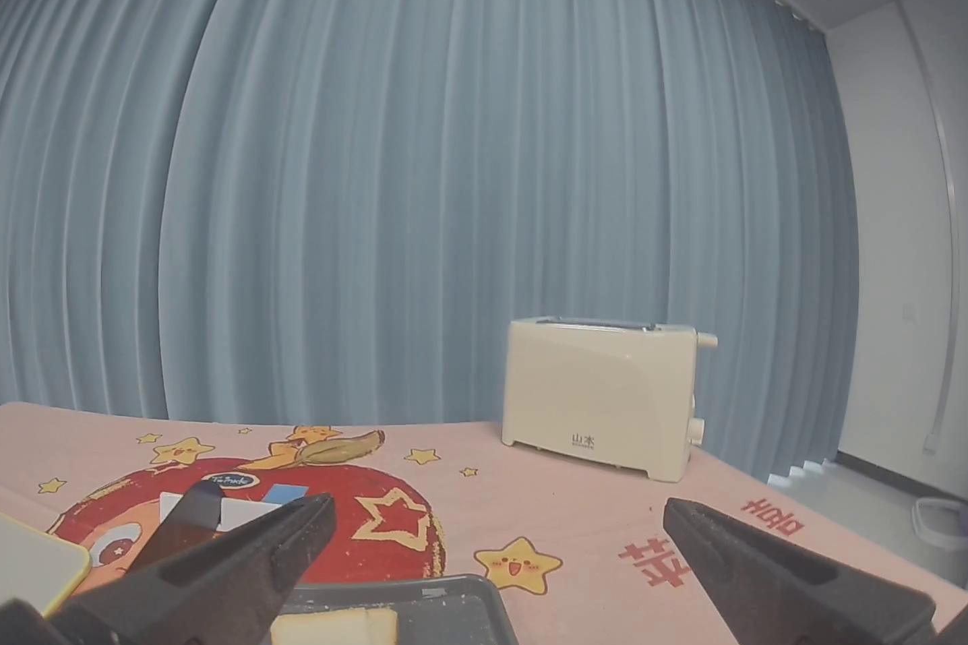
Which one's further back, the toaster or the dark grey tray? the toaster
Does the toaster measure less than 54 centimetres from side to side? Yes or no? yes
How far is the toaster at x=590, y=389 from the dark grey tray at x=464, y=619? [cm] 25.9 centimetres
